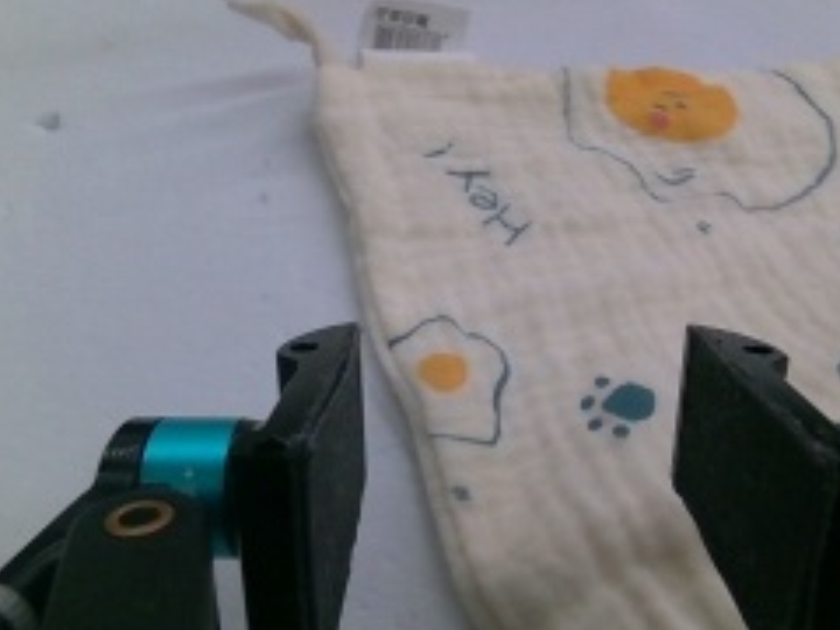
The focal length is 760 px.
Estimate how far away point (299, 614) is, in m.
0.073
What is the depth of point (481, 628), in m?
0.124
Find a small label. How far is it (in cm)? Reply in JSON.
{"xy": [404, 26], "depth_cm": 22.6}
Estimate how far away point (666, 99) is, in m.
0.217
